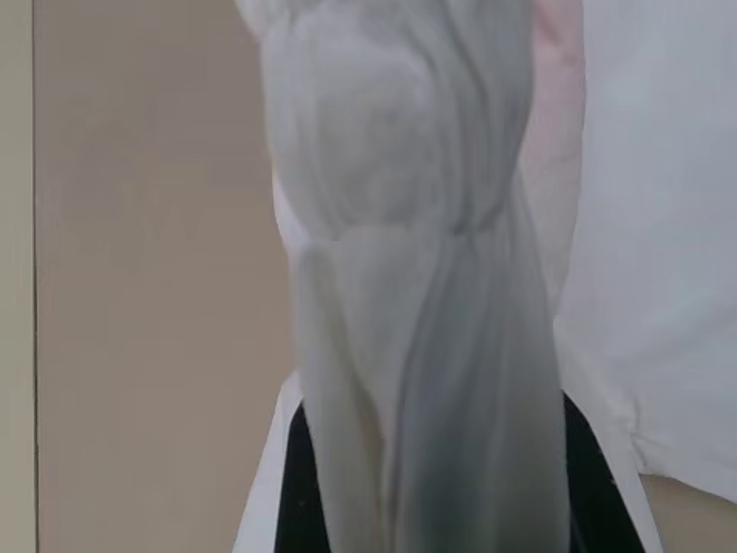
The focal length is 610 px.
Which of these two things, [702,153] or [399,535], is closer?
[399,535]

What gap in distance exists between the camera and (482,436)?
7.6 centimetres

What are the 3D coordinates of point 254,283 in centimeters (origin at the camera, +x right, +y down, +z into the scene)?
(-4.9, 0.3, 26.0)

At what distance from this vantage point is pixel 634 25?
0.253m

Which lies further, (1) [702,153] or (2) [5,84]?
(2) [5,84]

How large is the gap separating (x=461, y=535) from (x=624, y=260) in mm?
170

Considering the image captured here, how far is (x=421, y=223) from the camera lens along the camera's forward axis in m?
0.082

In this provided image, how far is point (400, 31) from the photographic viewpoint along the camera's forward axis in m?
0.088

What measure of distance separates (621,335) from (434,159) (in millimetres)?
150

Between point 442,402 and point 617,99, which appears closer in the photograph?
point 442,402

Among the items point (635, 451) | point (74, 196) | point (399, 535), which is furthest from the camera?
point (74, 196)

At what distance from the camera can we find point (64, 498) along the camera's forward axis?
249mm

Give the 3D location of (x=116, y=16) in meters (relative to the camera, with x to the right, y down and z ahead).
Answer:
(-0.158, -0.164, 0.371)

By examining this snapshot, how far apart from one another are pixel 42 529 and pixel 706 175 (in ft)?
0.968

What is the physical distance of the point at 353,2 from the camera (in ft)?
0.291

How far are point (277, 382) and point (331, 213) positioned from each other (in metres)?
0.169

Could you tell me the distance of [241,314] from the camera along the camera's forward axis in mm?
257

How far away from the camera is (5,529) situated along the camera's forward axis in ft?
0.828

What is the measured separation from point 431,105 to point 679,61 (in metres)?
0.204

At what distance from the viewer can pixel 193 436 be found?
242 mm

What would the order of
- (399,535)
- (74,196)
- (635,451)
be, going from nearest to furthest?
1. (399,535)
2. (635,451)
3. (74,196)

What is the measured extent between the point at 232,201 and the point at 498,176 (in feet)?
0.697

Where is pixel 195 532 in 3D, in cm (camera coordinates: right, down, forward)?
(-6.5, 9.6, 22.6)
